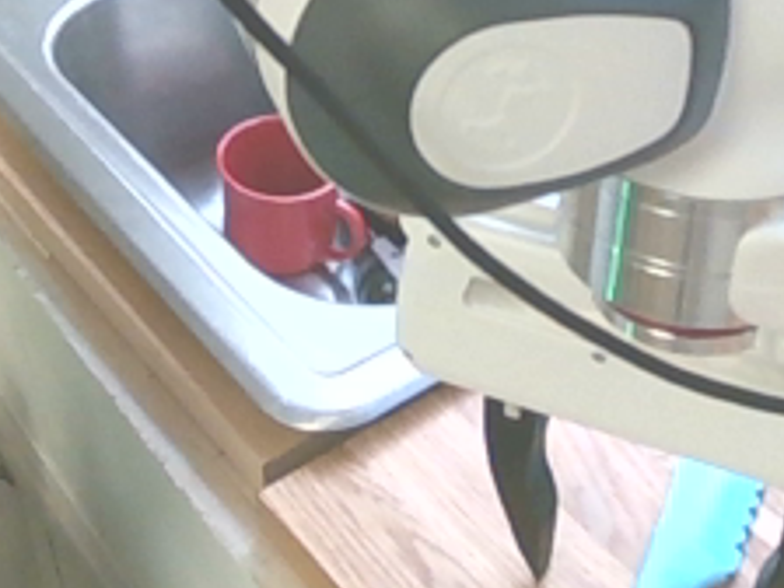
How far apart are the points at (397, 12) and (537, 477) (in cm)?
25.9
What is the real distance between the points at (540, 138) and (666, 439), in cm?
17.6
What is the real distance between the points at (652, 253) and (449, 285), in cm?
9.7
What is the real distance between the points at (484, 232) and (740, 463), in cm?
11.2
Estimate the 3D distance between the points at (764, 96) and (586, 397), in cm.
14.8
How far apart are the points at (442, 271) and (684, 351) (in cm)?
8.4
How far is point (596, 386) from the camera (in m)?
0.463
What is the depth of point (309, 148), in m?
0.334
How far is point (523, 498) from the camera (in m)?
0.518
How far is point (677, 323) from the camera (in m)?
0.418
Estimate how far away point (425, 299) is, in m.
0.479
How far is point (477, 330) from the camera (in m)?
0.476
